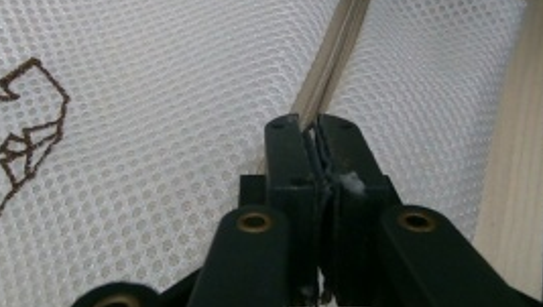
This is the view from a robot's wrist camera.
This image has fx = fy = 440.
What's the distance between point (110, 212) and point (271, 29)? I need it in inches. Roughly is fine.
4 in
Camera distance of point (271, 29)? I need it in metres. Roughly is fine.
0.17 m
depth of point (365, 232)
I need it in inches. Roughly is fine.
3 in
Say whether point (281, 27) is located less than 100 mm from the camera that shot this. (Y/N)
N
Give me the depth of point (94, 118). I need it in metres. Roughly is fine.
0.15 m
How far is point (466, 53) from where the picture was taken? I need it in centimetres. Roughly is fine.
18 cm
